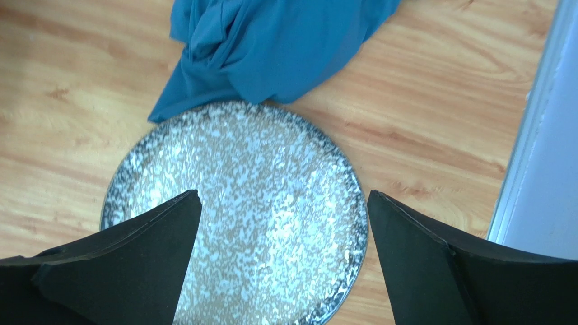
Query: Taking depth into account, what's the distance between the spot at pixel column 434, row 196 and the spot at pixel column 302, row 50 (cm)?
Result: 22.4
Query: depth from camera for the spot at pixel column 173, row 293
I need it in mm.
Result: 113
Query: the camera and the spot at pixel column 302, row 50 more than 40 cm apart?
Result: no
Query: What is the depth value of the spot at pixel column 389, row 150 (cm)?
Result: 33.2
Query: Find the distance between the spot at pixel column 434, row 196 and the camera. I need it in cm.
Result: 33.9
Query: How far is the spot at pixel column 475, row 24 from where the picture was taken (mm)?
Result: 331
